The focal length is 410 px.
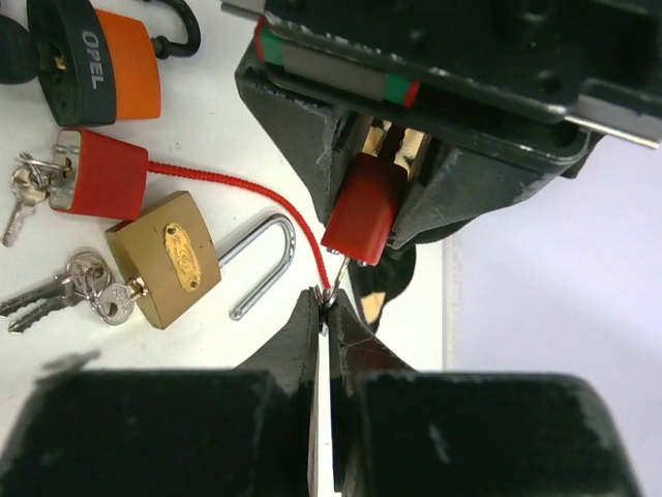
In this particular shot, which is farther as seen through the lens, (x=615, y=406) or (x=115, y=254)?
(x=615, y=406)

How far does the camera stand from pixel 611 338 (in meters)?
0.578

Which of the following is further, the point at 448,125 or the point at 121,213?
the point at 121,213

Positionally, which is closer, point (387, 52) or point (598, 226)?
point (387, 52)

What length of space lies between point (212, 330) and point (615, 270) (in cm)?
56.3

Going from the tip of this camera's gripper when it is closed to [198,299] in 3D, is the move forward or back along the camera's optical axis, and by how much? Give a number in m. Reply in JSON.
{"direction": "forward", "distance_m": 0.068}

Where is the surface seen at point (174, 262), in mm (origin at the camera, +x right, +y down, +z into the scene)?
(-77, 6, 197)

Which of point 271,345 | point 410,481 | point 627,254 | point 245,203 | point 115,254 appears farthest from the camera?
point 627,254

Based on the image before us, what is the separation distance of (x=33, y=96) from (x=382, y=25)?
155 millimetres

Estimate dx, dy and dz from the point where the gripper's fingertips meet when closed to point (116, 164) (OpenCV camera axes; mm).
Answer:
(-87, -52, 16)

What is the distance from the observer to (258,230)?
0.875ft

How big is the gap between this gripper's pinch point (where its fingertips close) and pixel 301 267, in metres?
0.173

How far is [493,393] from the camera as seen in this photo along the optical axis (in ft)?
0.109

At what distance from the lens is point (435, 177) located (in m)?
0.089

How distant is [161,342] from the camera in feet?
0.698

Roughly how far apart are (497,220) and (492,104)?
0.604 m

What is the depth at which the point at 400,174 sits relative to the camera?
11.9 cm

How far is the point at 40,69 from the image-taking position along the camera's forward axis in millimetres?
146

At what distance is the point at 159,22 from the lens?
199 mm

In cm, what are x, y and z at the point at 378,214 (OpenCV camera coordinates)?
(1.4, -1.0, 11.8)

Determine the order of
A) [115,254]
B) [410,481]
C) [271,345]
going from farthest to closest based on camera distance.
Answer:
[115,254] → [271,345] → [410,481]

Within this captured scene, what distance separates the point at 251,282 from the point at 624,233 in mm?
526

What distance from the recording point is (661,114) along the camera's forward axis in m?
0.061

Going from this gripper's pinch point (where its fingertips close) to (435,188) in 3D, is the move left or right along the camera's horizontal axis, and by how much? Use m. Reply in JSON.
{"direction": "right", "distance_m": 0.026}

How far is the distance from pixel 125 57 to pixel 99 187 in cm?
5.5

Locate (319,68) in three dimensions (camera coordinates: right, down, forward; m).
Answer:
(-0.002, -0.032, 0.071)

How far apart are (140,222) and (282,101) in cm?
12.8
